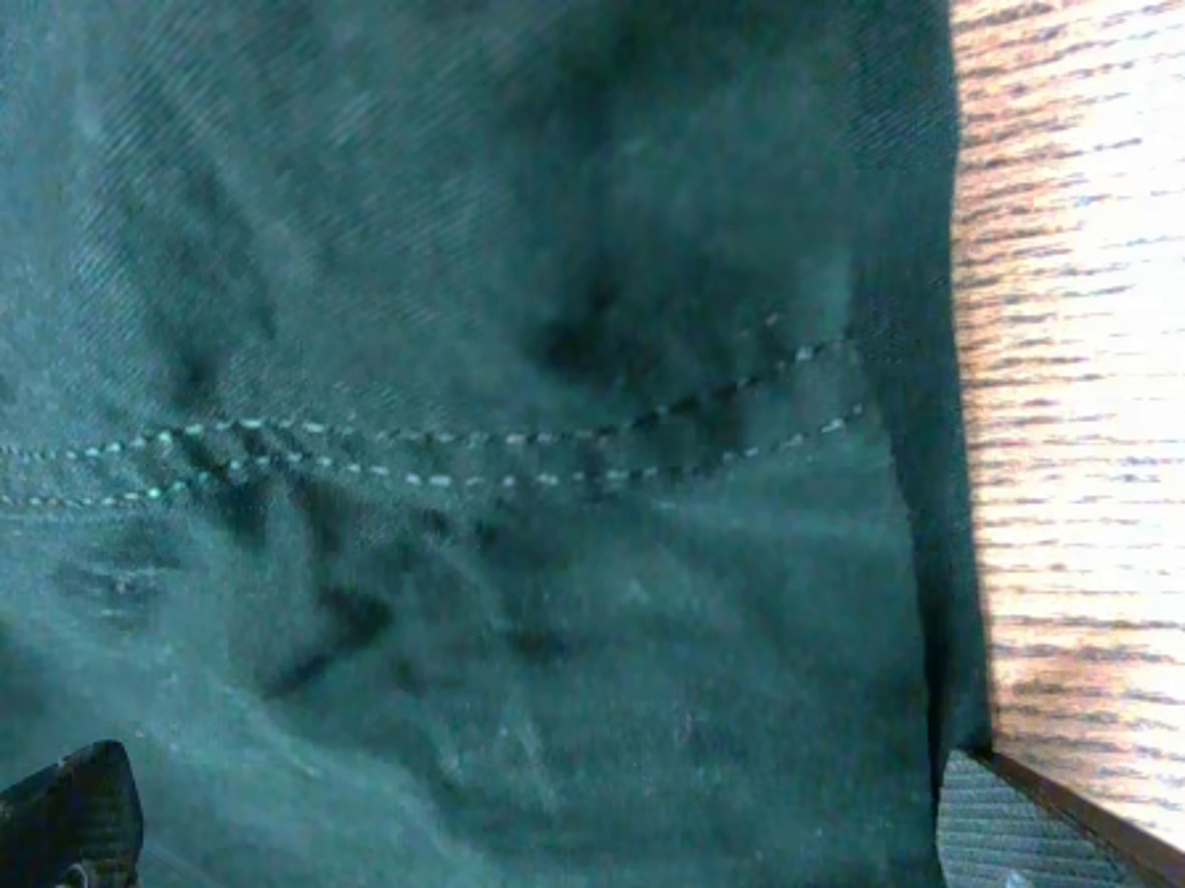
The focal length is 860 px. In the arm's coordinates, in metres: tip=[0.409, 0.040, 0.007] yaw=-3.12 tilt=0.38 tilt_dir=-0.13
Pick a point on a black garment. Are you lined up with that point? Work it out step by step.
Black garment: at (306, 398)
Going straight down, the gripper lands at: (607, 703)
Offset right in the picture ≈ -0.042 m
Offset up in the picture ≈ 0.036 m
Picture right, in the arm's axes = (cos(yaw), sin(yaw)) = (cos(-3.12), sin(-3.12)) = (-1.000, -0.022)
Picture up, in the arm's axes = (-sin(yaw), cos(yaw)) = (0.022, -1.000)
Move = offset right × picture right + offset up × picture up = -0.042 × (-1.000, -0.022) + 0.036 × (0.022, -1.000) = (0.043, -0.035) m
Target = tip + move = (0.409, 0.040) + (0.043, -0.035) = (0.452, 0.005) m
Distance to move = √(0.043² + (-0.035)²) = 0.055 m
Lined up (within 0.02 m)? 0.055 ≥ 0.02, so no
